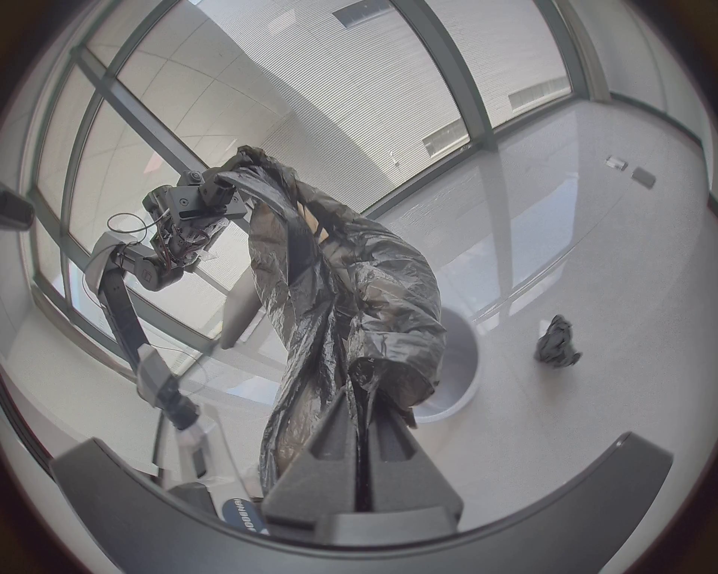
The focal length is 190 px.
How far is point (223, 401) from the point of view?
3.342ft

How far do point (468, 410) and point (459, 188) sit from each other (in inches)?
39.27

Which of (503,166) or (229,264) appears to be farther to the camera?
(229,264)

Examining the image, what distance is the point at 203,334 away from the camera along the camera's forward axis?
1552mm

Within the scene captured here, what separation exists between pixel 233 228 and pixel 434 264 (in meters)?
1.104

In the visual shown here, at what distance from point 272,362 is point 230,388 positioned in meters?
0.482

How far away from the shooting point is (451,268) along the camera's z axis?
666 millimetres

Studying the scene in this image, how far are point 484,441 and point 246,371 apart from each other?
1.253 metres

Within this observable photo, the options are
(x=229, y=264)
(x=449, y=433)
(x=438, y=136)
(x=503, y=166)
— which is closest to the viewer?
(x=449, y=433)

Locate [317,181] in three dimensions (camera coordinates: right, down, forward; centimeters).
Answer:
(-24.3, -61.6, 103.2)

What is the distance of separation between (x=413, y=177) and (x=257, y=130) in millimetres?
944

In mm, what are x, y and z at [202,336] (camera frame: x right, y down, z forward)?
(-1556, 492, 1559)

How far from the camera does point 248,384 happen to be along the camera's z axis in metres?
0.970

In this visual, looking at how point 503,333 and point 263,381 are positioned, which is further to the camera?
point 263,381

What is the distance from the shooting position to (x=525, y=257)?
1.659ft

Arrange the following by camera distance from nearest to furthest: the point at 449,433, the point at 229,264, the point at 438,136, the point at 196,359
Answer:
the point at 449,433
the point at 438,136
the point at 229,264
the point at 196,359

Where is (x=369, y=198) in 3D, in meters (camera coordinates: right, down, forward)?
(0.068, -0.556, 1.152)

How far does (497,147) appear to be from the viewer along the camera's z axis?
869mm

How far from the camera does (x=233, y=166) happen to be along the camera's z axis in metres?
0.166

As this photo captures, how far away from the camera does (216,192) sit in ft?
0.581

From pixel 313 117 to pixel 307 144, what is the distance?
148 mm

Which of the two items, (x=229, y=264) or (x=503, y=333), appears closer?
(x=503, y=333)

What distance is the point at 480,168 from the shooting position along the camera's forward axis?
0.866m
